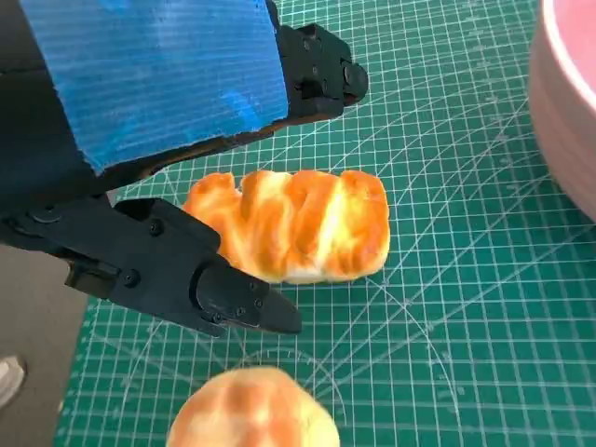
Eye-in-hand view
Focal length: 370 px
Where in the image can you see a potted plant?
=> potted plant not visible
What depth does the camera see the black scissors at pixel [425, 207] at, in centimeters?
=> not in this picture
